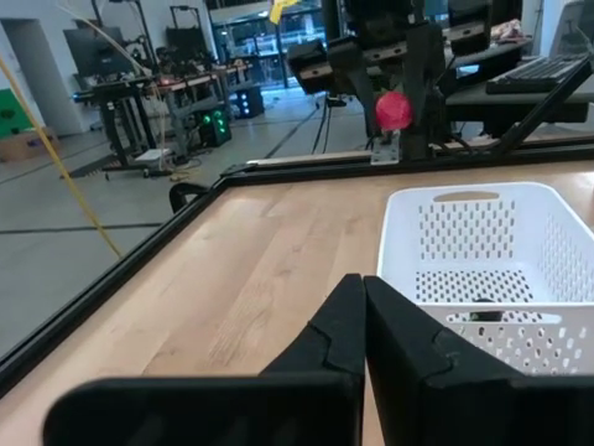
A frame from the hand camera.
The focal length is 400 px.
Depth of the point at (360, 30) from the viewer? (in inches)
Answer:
13.6
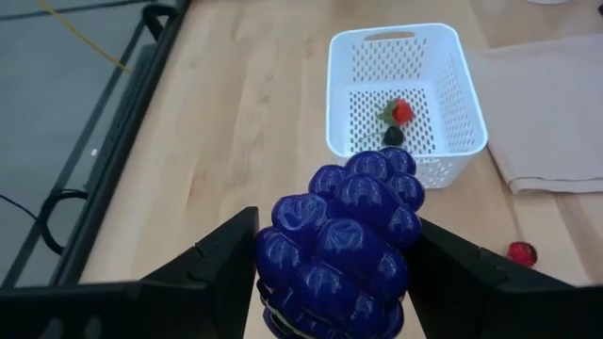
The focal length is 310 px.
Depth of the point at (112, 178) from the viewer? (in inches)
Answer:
16.1
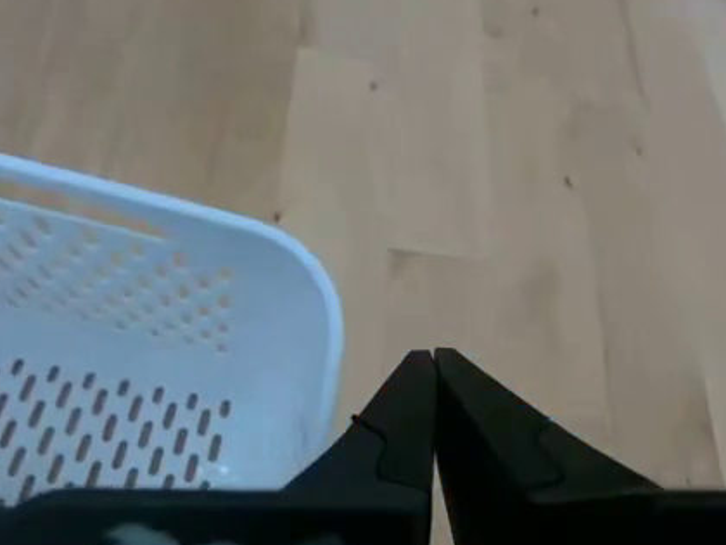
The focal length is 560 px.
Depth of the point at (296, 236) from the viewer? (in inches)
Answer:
9.4
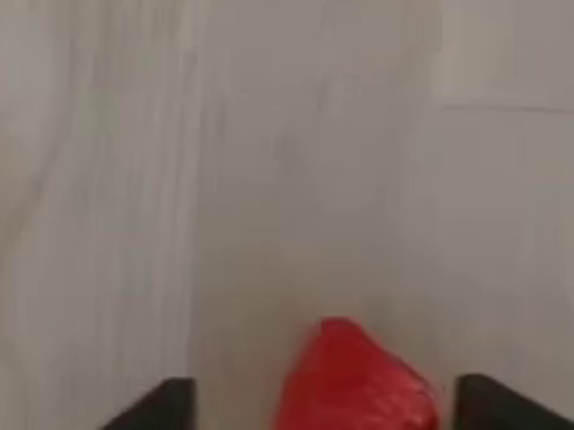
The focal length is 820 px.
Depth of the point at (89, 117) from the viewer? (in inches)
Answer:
7.2
